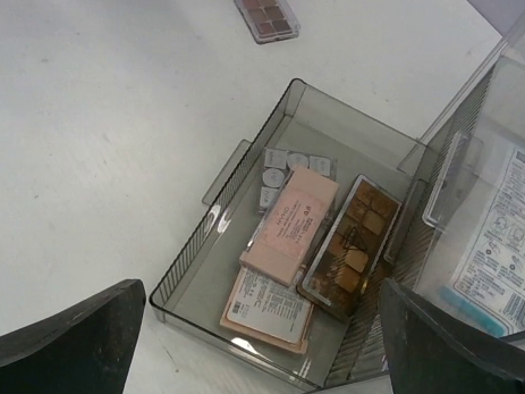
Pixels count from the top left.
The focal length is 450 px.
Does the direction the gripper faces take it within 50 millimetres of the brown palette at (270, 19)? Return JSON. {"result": false}
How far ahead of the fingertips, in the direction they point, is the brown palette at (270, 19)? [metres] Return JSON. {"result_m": 0.414}
